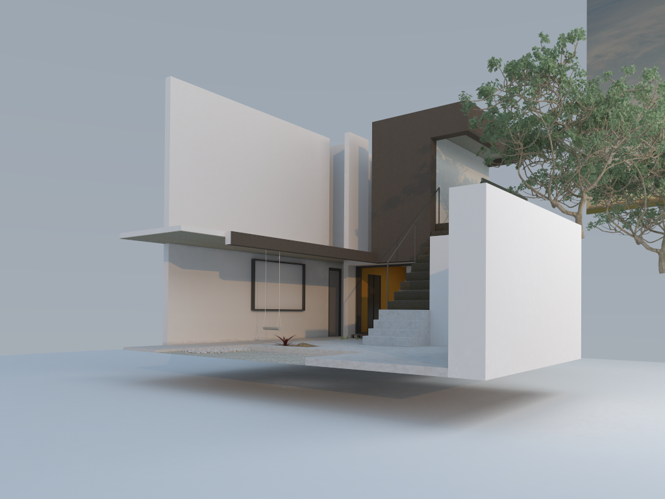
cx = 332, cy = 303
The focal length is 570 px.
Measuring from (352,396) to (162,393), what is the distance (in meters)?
3.30

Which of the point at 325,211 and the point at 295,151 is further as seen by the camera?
the point at 325,211

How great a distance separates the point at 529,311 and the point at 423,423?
2.23 meters

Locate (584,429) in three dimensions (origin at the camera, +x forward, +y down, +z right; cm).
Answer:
(717, 157, 315)

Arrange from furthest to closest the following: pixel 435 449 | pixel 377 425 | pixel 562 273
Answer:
1. pixel 562 273
2. pixel 377 425
3. pixel 435 449

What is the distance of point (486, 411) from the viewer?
837 centimetres

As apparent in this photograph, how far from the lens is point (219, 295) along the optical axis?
1345 cm

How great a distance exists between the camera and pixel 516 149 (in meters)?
11.8

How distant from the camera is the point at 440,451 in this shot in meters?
5.98

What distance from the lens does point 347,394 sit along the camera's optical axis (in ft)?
32.7

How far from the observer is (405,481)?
194 inches

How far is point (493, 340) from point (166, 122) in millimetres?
8931

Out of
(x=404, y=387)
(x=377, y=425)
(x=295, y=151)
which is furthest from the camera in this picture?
(x=295, y=151)

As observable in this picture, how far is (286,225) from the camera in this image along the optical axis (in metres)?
15.3

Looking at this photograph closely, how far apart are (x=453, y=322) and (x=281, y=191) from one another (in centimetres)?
913

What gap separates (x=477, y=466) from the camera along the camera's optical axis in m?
5.41

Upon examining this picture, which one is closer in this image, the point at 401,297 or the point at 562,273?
the point at 562,273

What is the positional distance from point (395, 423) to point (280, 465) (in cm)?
245

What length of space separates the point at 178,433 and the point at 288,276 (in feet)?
29.1

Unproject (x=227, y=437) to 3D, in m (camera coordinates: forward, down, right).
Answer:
(6.55, 1.53, -1.20)

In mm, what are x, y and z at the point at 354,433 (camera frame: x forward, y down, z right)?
(6803, 1541, 266)

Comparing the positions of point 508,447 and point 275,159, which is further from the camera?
point 275,159

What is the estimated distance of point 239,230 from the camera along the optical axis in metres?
14.0
